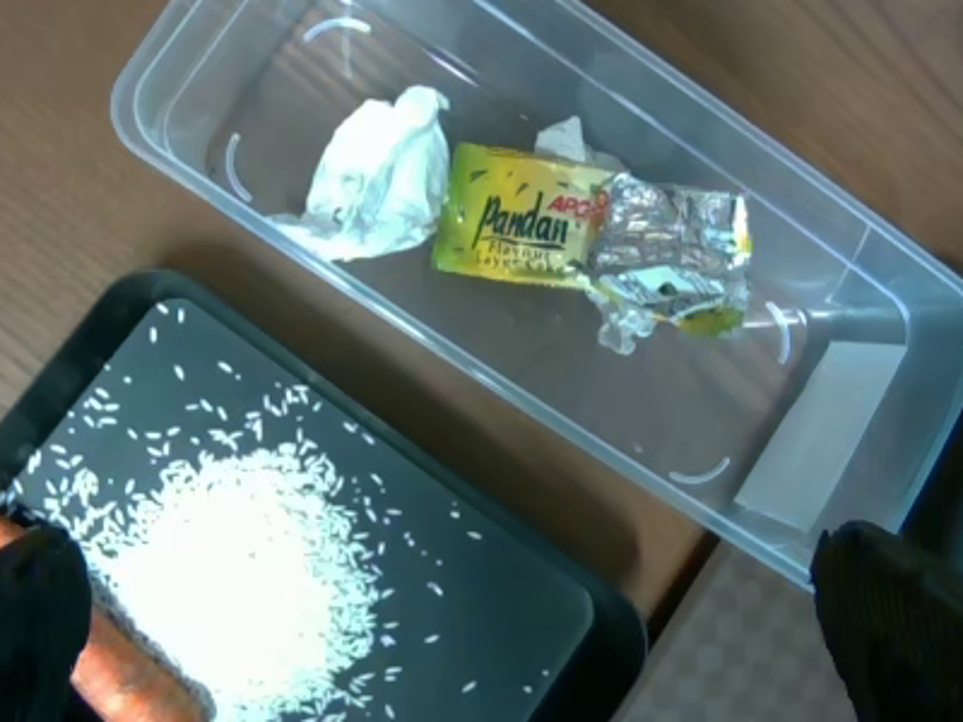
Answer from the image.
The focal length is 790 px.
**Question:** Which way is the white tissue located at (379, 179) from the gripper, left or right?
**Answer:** Left

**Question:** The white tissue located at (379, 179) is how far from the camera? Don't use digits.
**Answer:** Thirty-three centimetres

